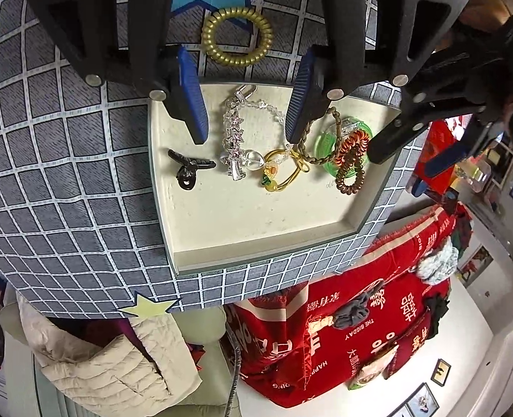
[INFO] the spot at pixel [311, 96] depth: 77 mm
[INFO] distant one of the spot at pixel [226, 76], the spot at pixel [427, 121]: the spot at pixel [226, 76]
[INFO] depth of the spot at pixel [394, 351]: 1292 mm
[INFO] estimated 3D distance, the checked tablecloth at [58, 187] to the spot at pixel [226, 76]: 192 mm
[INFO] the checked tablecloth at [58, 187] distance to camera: 156 mm
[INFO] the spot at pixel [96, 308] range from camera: 302 mm
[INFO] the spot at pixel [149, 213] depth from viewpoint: 220 mm
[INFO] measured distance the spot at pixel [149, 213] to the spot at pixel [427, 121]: 254 mm
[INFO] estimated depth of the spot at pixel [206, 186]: 224 mm
